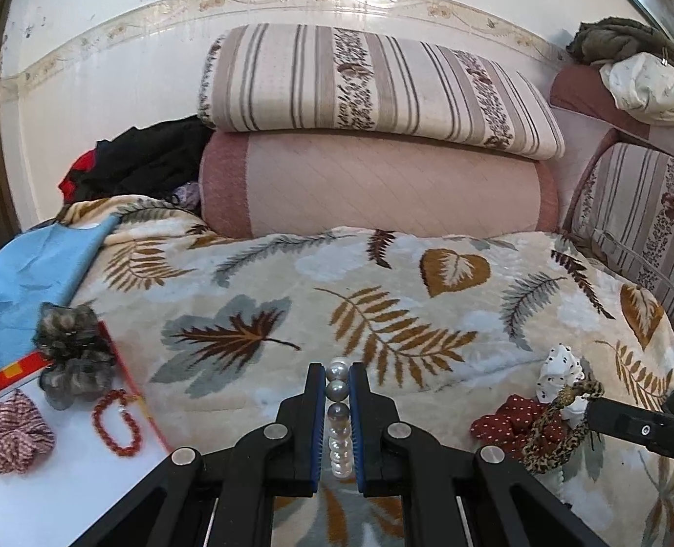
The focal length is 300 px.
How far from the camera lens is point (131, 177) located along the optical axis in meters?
0.511

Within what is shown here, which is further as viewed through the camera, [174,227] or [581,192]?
[581,192]

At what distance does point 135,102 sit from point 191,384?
801mm

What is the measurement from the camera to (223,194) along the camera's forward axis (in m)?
0.505

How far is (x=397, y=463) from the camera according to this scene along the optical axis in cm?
6.6

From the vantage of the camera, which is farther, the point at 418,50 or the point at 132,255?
the point at 418,50

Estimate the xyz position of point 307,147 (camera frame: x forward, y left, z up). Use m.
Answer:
(0.492, 0.051, 0.221)

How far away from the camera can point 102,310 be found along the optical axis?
29.8 cm

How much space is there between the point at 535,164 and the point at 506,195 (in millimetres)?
146

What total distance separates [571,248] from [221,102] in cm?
74.7

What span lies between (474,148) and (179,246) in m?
0.573

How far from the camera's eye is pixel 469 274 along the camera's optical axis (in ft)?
1.376

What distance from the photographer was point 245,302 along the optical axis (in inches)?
13.34

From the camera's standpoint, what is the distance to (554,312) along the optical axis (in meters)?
0.345

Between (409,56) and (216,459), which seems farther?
(409,56)

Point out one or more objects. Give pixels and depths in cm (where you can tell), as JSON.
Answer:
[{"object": "grey scrunchie", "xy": [74, 353]}, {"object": "red-rimmed white tray", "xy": [47, 495]}, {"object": "striped scrunchie", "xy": [15, 431]}, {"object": "leaf-print blanket", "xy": [389, 300], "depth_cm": 35.7}, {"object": "red bead bracelet", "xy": [115, 424]}]

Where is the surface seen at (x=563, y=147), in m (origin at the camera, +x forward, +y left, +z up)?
(0.482, -0.499, 0.292)

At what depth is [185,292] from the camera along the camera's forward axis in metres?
0.346
